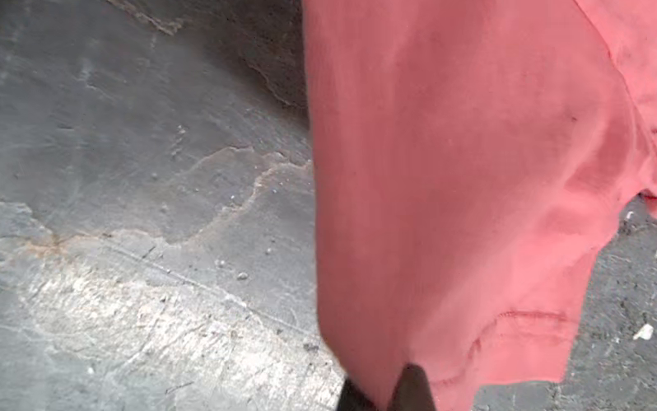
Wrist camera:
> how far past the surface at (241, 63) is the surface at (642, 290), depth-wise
approx. 3.7 inches
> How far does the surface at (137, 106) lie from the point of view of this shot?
approx. 6.4 inches
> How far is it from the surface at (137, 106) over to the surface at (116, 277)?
approx. 1.9 inches
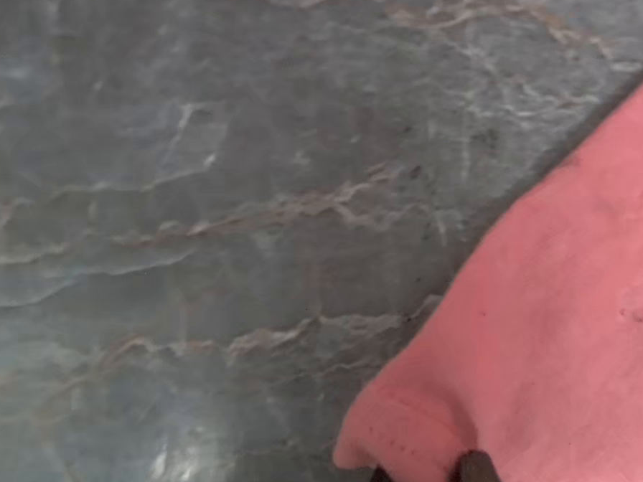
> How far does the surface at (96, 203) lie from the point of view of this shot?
approx. 3.7 inches
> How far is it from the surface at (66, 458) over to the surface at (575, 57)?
approx. 4.6 inches
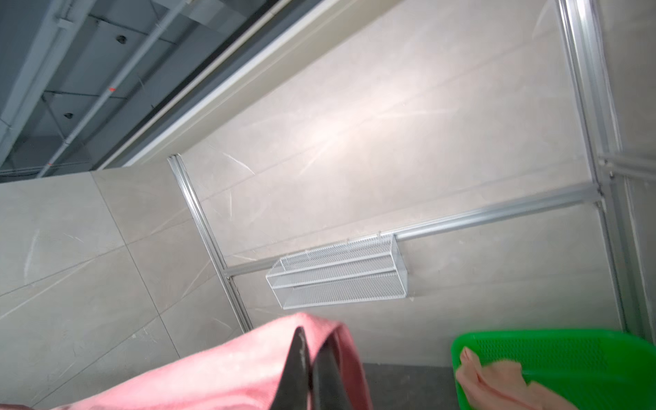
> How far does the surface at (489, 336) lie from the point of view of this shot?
approx. 26.5 inches
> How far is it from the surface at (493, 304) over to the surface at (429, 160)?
approx. 16.5 inches
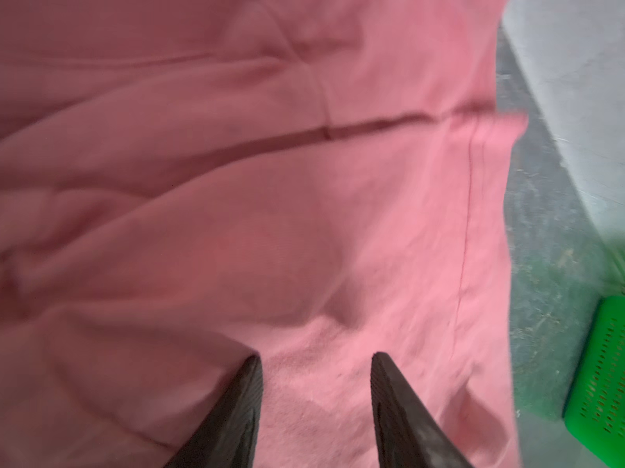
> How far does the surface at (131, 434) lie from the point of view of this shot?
approx. 3.3 inches
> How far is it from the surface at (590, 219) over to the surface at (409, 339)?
approx. 11.8 inches
